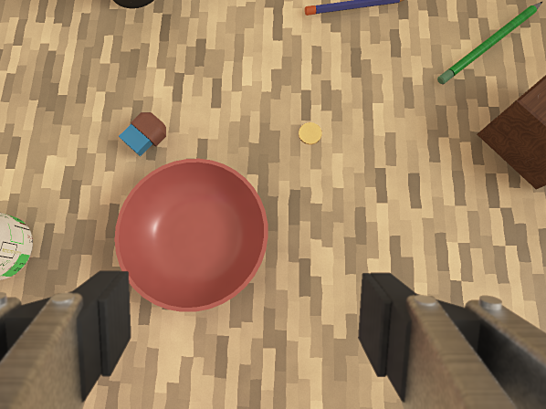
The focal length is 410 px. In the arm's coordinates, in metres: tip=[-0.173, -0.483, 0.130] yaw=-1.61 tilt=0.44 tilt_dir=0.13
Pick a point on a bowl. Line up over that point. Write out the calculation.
Bowl: pixel (191, 235)
Spot straight below the gripper: (266, 302)
Offset right in the picture ≈ -0.060 m
Offset up in the picture ≈ 0.053 m
Picture right, in the arm's axes = (cos(yaw), sin(yaw)) = (cos(-1.61), sin(-1.61)) = (-0.039, -0.999)
Picture up, in the arm's axes = (-sin(yaw), cos(yaw)) = (0.999, -0.039)
Move = offset right · picture right + offset up · picture up = -0.060 · (-0.039, -0.999) + 0.053 · (0.999, -0.039) = (0.055, 0.058) m
Target = tip + move = (-0.173, -0.483) + (0.055, 0.058) = (-0.118, -0.425) m
Length of the move = √(0.055² + 0.058²) = 0.080 m
Lined up before the move (within 0.02 m)? 0.080 ≥ 0.02, so no
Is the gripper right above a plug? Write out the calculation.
Plug: pixel (143, 132)
Spot straight below the gripper: (266, 302)
Offset right in the picture ≈ -0.101 m
Offset up in the picture ≈ 0.136 m
Picture right, in the arm's axes = (cos(yaw), sin(yaw)) = (cos(-1.61), sin(-1.61)) = (-0.039, -0.999)
Picture up, in the arm's axes = (-sin(yaw), cos(yaw)) = (0.999, -0.039)
Move = offset right · picture right + offset up · picture up = -0.101 · (-0.039, -0.999) + 0.136 · (0.999, -0.039) = (0.140, 0.096) m
Target = tip + move = (-0.173, -0.483) + (0.140, 0.096) = (-0.033, -0.387) m
Length of the move = √(0.140² + 0.096²) = 0.170 m
Lined up (within 0.02 m)? 0.170 ≥ 0.02, so no
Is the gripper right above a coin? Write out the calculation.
Coin: pixel (309, 133)
Spot straight below the gripper: (266, 302)
Offset right in the picture ≈ 0.038 m
Offset up in the picture ≈ 0.141 m
Picture right, in the arm's axes = (cos(yaw), sin(yaw)) = (cos(-1.61), sin(-1.61)) = (-0.039, -0.999)
Picture up, in the arm's axes = (-sin(yaw), cos(yaw)) = (0.999, -0.039)
Move = offset right · picture right + offset up · picture up = 0.038 · (-0.039, -0.999) + 0.141 · (0.999, -0.039) = (0.139, -0.043) m
Target = tip + move = (-0.173, -0.483) + (0.139, -0.043) = (-0.034, -0.526) m
Length of the move = √(0.139² + (-0.043)²) = 0.145 m
Lined up (within 0.02 m)? 0.145 ≥ 0.02, so no
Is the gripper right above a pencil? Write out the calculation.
Pencil: pixel (354, 4)
Spot straight below the gripper: (266, 302)
Offset right in the picture ≈ 0.081 m
Offset up in the picture ≈ 0.265 m
Picture right, in the arm's axes = (cos(yaw), sin(yaw)) = (cos(-1.61), sin(-1.61)) = (-0.039, -0.999)
Picture up, in the arm's axes = (-sin(yaw), cos(yaw)) = (0.999, -0.039)
Move = offset right · picture right + offset up · picture up = 0.081 · (-0.039, -0.999) + 0.265 · (0.999, -0.039) = (0.262, -0.091) m
Target = tip + move = (-0.173, -0.483) + (0.262, -0.091) = (0.089, -0.574) m
Length of the move = √(0.262² + (-0.091)²) = 0.277 m
Lined up (within 0.02 m)? 0.277 ≥ 0.02, so no
